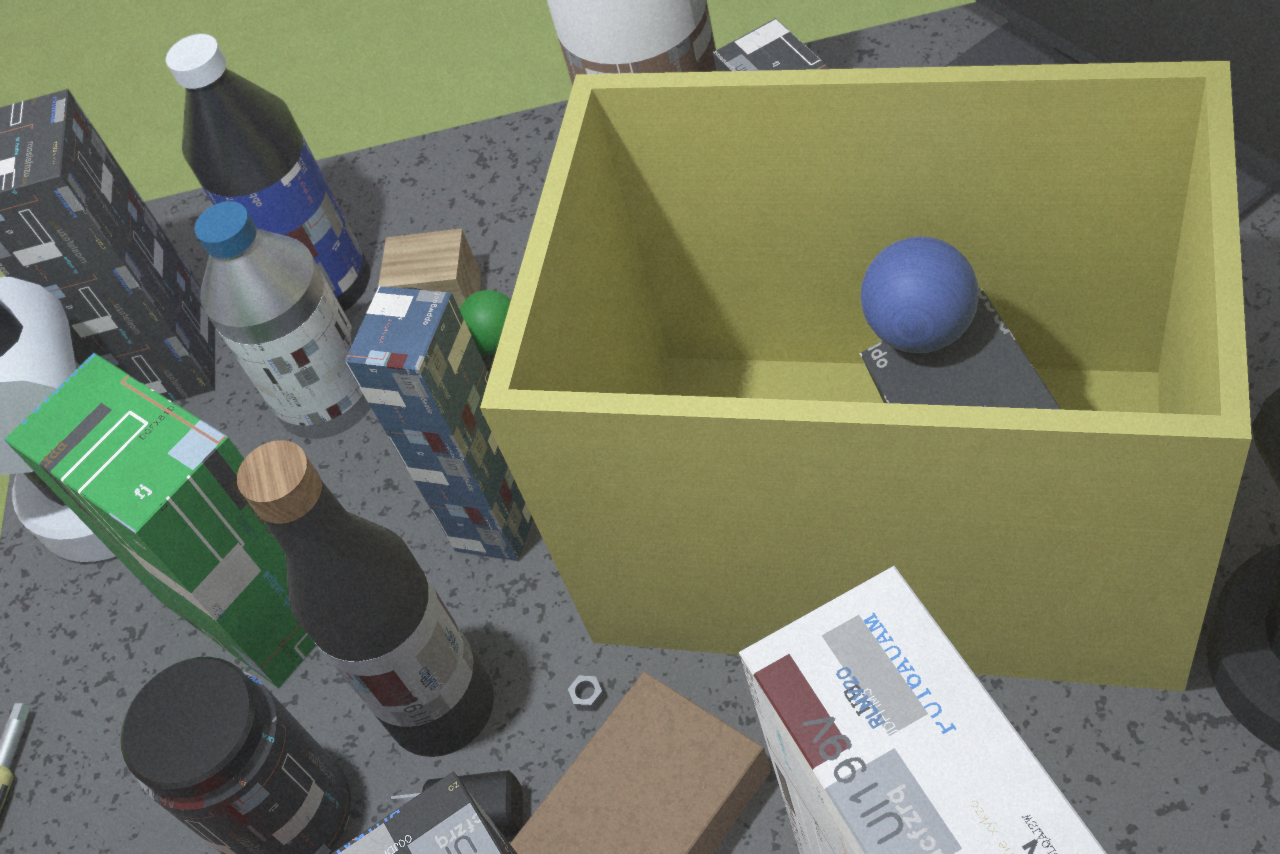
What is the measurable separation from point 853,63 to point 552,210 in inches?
16.23

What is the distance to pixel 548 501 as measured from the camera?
66.7cm

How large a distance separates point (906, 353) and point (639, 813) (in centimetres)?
26.2

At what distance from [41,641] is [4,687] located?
3.2 cm

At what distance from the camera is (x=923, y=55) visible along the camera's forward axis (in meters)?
0.995

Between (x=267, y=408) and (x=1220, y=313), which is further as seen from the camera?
(x=267, y=408)

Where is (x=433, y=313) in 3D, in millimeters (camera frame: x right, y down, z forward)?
(-98, -54, 697)

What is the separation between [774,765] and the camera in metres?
0.516

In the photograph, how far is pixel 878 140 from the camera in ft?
2.314

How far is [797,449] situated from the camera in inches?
23.39

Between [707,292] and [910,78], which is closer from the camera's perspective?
[910,78]

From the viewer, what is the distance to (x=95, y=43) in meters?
2.618

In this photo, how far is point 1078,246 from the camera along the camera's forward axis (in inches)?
29.19

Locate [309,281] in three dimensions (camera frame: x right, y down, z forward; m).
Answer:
(-0.186, -0.082, 0.824)

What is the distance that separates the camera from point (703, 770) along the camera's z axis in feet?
2.299

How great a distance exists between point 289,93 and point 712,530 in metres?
1.971

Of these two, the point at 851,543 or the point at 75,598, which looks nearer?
the point at 851,543
